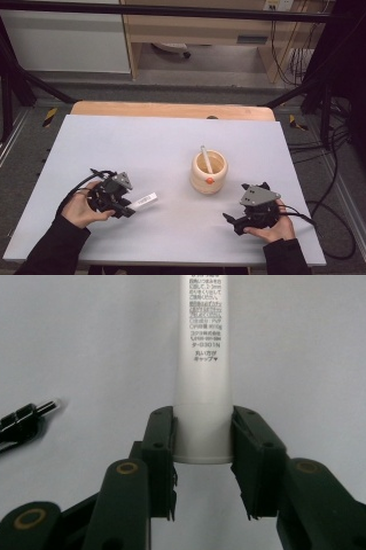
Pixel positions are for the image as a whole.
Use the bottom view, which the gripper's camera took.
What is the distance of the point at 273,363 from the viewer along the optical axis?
0.15 meters

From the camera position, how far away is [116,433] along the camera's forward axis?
0.441 ft

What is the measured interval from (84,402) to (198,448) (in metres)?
0.08

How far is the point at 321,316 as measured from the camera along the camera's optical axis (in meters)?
0.16

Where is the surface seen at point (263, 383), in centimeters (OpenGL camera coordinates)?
(4.7, 1.7, -14.9)

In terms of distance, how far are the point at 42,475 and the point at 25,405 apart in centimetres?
3.8

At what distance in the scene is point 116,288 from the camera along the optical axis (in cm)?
14.5

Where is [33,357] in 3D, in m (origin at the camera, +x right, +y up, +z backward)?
(-0.080, 0.029, -0.133)

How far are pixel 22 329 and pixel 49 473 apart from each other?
79mm

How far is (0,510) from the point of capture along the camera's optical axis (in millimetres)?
122

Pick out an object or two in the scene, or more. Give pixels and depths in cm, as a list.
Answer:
- white tube (201,360): 8.3 cm

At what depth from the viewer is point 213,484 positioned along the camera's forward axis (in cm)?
13.8

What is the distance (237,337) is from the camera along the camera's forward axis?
151mm

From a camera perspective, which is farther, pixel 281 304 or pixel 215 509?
pixel 281 304

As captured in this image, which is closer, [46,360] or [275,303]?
[46,360]

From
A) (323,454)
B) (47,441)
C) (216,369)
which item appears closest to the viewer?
(216,369)

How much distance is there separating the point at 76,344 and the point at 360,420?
0.17 metres

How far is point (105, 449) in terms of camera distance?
0.13 metres
